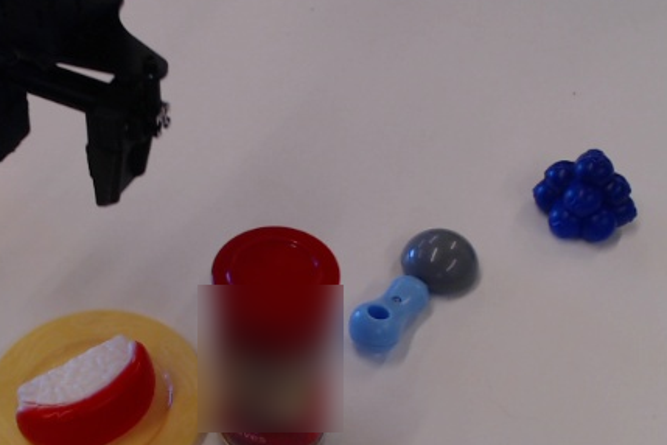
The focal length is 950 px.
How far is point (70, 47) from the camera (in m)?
0.342
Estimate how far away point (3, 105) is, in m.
0.388
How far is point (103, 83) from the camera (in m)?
0.357
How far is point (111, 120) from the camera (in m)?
0.340
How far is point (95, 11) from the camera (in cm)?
34.9
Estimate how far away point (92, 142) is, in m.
0.353
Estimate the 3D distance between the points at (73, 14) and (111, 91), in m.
0.030
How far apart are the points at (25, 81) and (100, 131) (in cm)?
4.2
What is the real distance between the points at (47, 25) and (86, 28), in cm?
2.1
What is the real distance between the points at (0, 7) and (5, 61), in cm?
3.4
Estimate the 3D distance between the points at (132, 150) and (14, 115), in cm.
5.7
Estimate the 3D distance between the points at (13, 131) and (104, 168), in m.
0.062
